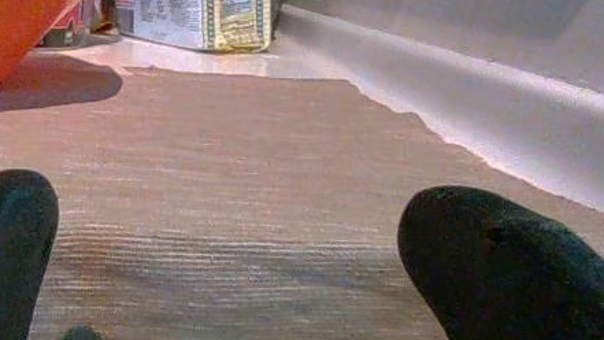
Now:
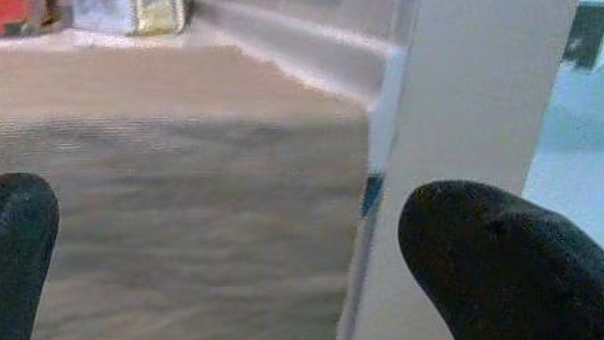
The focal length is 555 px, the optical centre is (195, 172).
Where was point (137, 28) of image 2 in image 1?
[212, 43]
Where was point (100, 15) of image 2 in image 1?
[167, 24]
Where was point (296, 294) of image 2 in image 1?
out of view
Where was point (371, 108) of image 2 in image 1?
out of view
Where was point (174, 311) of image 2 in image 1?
out of view
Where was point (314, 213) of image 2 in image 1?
out of view
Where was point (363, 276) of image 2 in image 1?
out of view
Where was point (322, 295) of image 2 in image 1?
out of view
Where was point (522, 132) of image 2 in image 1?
out of view
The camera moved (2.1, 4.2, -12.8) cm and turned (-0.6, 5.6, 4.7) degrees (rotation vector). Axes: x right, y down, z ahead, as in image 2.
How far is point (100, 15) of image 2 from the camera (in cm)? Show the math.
In image 1: (167, 24)
Lens distortion: small
Corrected for the turn = (167, 24) rotated by (0.6, -5.6, -4.7) degrees = (100, 21)
Disparity in y = 21 - 15 = 6 px, too small to triangulate
Estimated depth ≈ 59.1 cm
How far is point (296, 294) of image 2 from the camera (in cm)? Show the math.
In image 1: out of view, so can't triangulate
Estimated depth ≈ 33.0 cm
